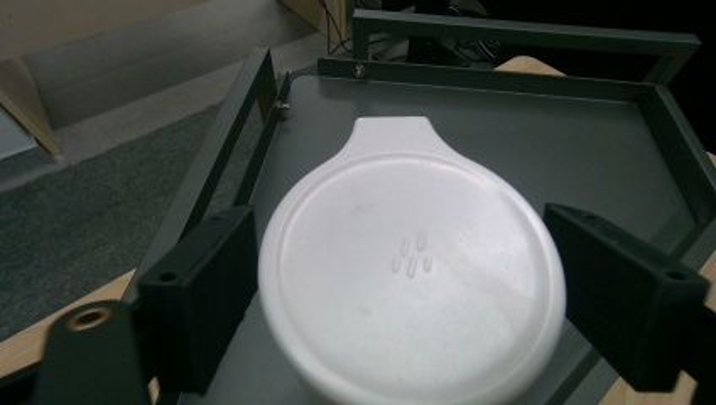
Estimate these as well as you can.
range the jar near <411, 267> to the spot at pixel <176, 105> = 177.4 cm
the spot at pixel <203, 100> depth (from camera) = 161.5 cm
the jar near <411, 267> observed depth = 7.7 cm
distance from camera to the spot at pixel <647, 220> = 22.1 cm
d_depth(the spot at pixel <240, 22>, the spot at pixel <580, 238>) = 192.9 cm
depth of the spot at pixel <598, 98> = 27.8 cm
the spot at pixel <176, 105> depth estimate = 159.5 cm
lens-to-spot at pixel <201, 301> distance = 6.9 cm
